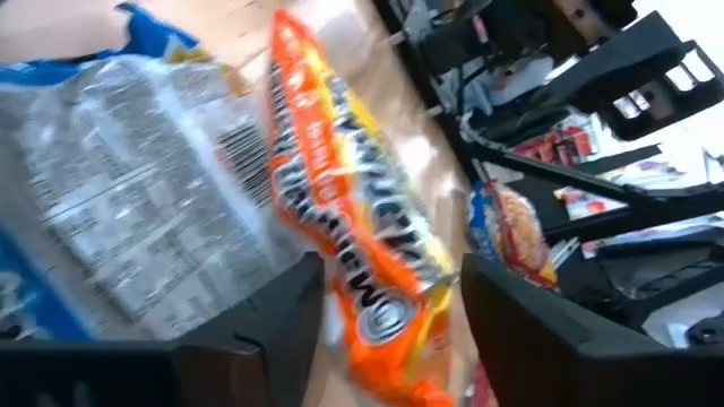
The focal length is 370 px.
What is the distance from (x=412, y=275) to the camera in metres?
0.091

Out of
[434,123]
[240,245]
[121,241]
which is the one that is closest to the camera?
[121,241]

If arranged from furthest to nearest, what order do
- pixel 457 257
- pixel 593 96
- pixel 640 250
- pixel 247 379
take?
1. pixel 640 250
2. pixel 457 257
3. pixel 593 96
4. pixel 247 379

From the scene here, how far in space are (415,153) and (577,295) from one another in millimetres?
599

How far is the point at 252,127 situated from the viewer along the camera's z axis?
13.9 cm

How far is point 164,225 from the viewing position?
0.329 feet

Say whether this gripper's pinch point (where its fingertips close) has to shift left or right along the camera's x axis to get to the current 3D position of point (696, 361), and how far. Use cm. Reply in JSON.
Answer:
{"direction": "right", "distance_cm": 2.6}

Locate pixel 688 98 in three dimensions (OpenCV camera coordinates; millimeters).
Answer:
(173, -58, 193)

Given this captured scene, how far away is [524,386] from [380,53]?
38.9cm

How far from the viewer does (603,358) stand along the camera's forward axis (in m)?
0.053

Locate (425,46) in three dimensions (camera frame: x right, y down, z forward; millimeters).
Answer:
(79, -205, 467)

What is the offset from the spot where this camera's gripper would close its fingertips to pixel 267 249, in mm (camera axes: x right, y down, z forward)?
(-44, -4, 20)

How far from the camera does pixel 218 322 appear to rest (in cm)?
6.4

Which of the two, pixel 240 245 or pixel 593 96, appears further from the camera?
pixel 593 96

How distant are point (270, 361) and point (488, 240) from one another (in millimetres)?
423

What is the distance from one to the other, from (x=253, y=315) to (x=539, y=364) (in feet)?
0.176

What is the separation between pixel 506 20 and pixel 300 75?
384mm

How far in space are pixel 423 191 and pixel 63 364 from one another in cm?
36.0

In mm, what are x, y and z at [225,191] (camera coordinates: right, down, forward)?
(-46, -5, 120)

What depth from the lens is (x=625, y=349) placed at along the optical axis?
0.170ft

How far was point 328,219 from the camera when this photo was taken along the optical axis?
97 millimetres

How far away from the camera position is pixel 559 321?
0.065 m

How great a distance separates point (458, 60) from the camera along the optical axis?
463 millimetres

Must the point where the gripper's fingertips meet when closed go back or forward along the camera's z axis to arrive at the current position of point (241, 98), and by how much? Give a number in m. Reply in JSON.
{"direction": "forward", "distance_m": 0.030}

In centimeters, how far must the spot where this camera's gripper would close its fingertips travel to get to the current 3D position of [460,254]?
33.3

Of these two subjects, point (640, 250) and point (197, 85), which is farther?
point (640, 250)
